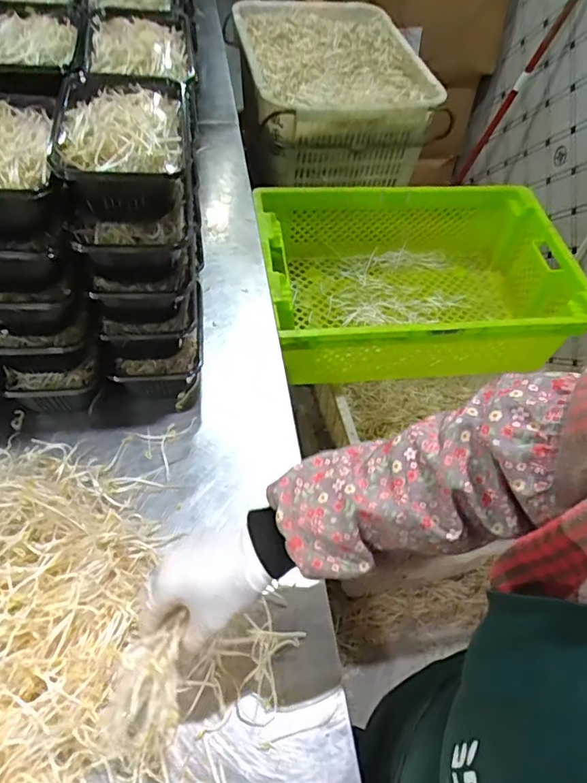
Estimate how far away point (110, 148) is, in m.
0.506
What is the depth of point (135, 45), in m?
0.603
